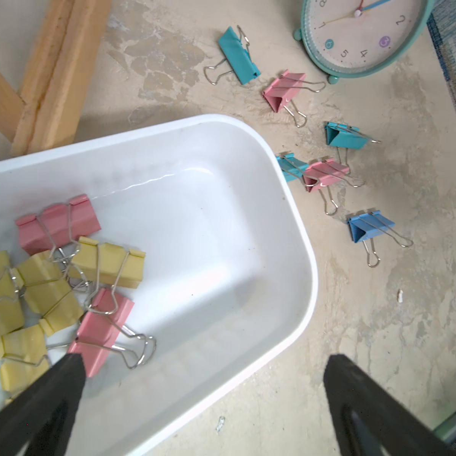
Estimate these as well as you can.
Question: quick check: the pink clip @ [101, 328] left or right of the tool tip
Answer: left

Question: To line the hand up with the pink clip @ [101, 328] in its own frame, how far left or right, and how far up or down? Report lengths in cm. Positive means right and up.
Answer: -7.4, -5.4

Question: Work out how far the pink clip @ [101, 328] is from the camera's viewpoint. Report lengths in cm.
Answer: 17.7

